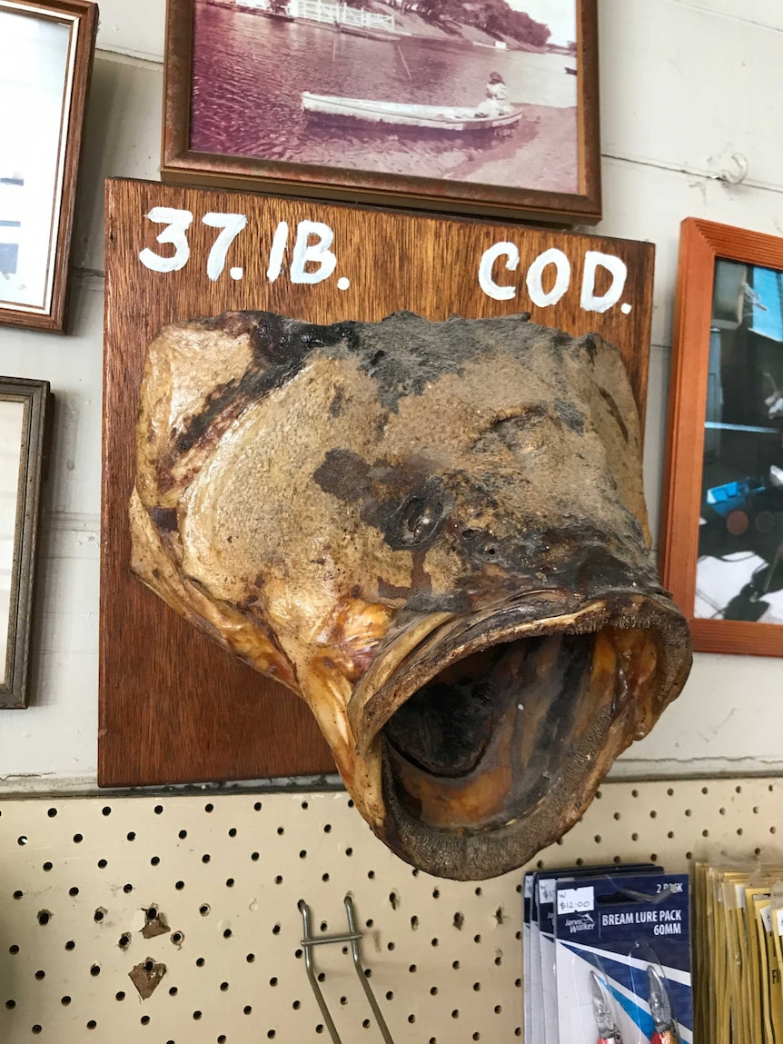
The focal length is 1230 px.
From the image, the width of the mounted fish head @ x=419, y=559 is estimated at 26.5 cm.
